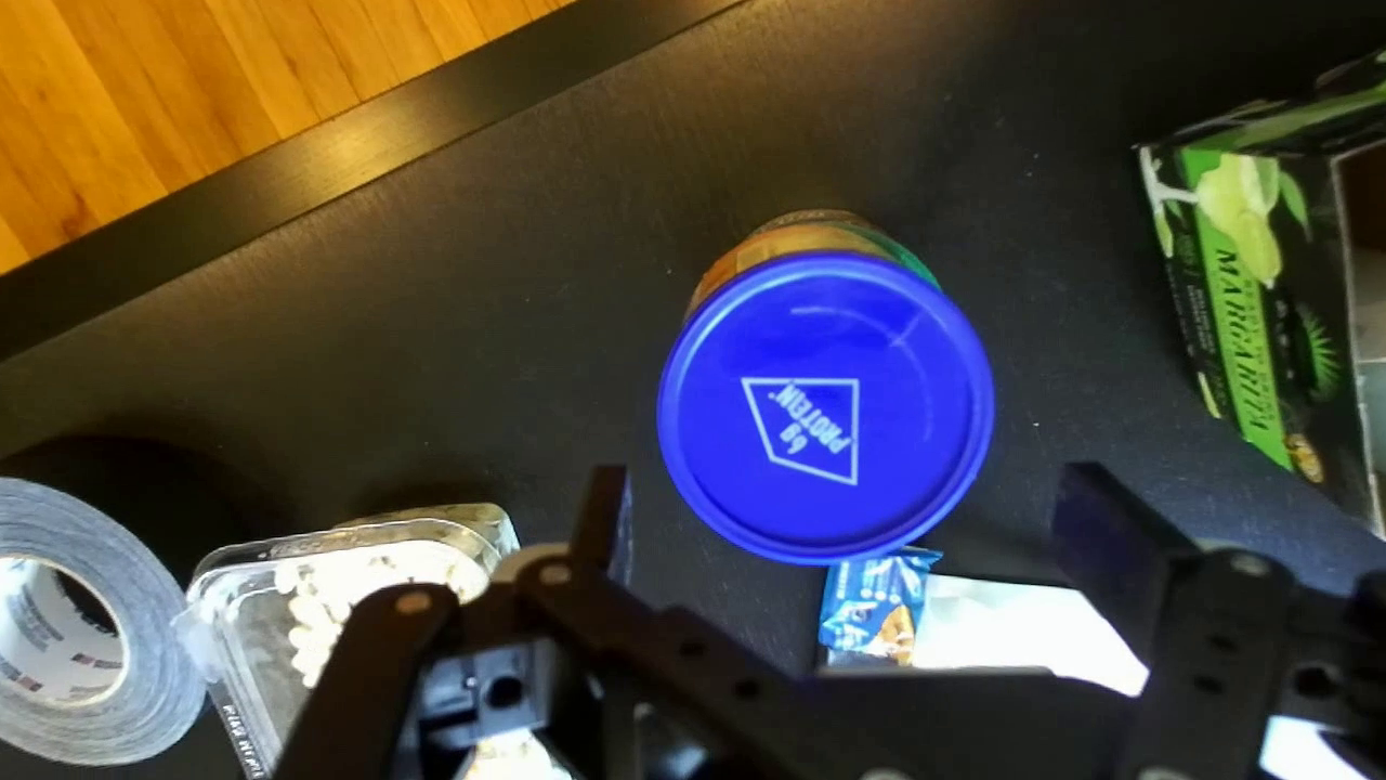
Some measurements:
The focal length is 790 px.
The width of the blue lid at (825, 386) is 8.7 cm.
